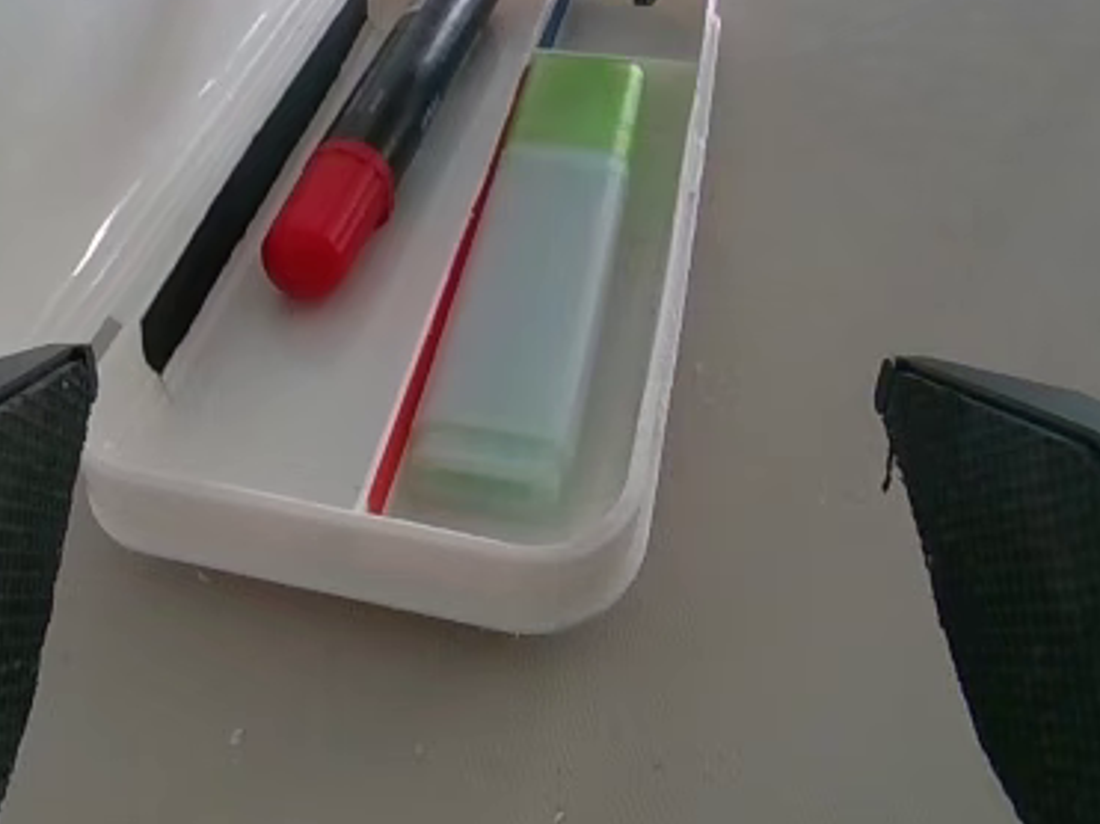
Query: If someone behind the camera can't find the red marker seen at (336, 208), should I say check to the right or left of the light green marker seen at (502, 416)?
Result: left
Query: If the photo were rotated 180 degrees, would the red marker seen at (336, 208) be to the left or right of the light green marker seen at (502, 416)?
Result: right
